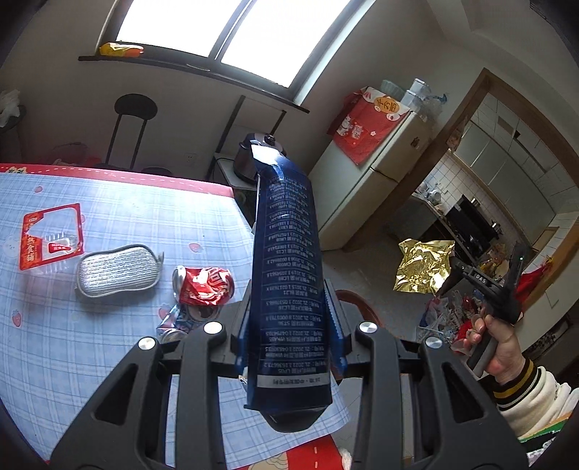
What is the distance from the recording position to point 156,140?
1.114 meters

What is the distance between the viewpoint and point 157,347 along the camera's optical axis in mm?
62

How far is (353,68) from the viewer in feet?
4.382

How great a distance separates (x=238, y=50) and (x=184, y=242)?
1.330m

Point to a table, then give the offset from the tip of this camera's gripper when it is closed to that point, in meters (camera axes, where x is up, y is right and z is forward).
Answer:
(109, 217), offset (0.066, -0.377, 0.222)

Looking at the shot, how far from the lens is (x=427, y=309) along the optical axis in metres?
2.109

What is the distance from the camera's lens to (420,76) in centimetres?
143.0

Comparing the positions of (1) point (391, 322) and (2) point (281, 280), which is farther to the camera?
(1) point (391, 322)

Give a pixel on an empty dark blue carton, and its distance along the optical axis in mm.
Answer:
(286,253), 106 mm

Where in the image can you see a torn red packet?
(51,234)

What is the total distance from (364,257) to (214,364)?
8.036ft

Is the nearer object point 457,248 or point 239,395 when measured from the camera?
point 239,395

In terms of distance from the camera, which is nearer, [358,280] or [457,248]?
[358,280]

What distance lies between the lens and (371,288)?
6.580ft

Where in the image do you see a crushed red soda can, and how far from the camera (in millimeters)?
(205, 285), 346 millimeters

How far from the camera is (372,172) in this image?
1.422 meters

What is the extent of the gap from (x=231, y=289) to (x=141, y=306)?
0.159 metres

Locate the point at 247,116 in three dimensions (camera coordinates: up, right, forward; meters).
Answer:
(0.774, -0.284, 1.329)

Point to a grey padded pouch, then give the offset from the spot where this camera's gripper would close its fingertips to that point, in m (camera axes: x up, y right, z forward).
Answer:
(117,269), offset (-0.028, -0.286, 0.154)

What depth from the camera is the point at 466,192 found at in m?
2.702

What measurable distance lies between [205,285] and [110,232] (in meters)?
0.230

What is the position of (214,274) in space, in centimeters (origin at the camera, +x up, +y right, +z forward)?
(-7.4, -13.1, 36.8)
